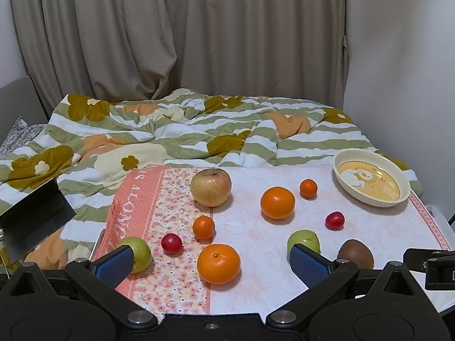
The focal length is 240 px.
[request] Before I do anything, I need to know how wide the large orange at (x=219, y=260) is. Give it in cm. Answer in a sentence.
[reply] Edge to edge, the large orange at (x=219, y=260) spans 5.8 cm.
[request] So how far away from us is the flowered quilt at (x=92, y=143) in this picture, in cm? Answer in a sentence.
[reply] Looking through the camera, the flowered quilt at (x=92, y=143) is about 96.8 cm away.
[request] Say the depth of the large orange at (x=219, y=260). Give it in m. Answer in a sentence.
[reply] The depth of the large orange at (x=219, y=260) is 0.311 m.
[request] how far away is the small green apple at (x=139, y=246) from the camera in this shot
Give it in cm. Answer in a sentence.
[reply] Along the camera's viewing axis, the small green apple at (x=139, y=246) is 33.1 cm out.
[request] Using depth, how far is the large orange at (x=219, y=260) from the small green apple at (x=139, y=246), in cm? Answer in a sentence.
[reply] Measured in 3D, the distance from the large orange at (x=219, y=260) to the small green apple at (x=139, y=246) is 11.5 cm.
